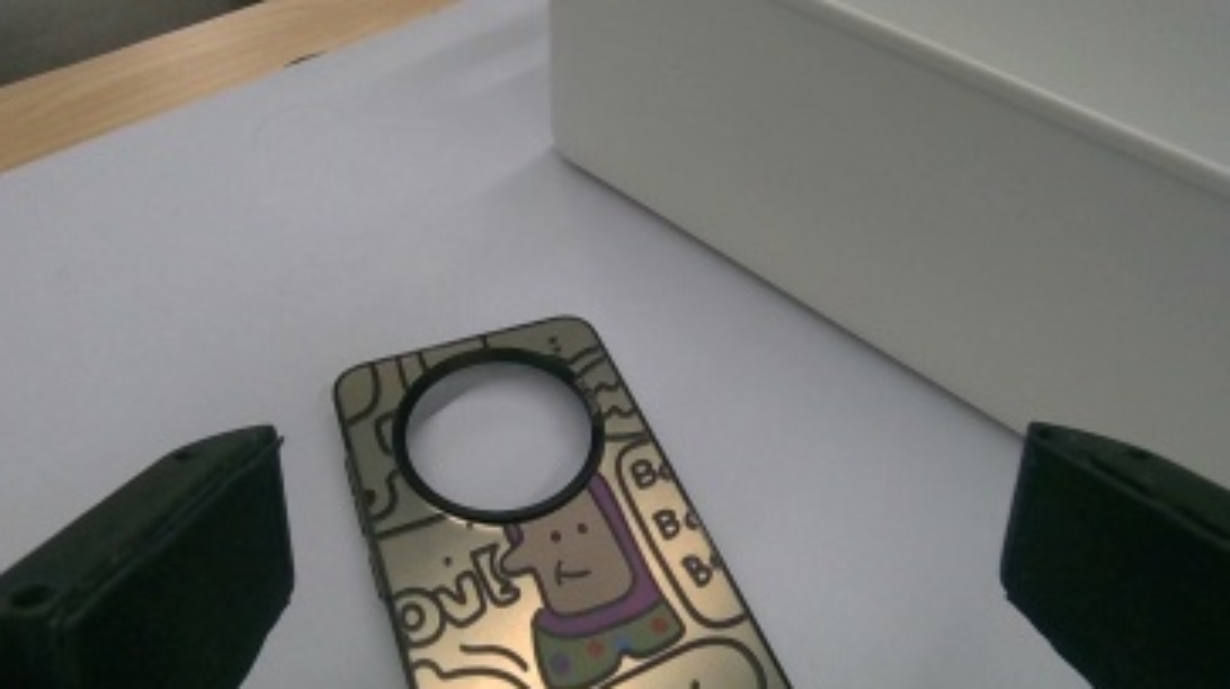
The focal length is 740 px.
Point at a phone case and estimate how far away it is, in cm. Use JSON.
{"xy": [599, 687], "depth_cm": 16.0}
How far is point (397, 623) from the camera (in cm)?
16.7
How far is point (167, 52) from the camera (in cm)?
35.0
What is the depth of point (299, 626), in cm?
17.3
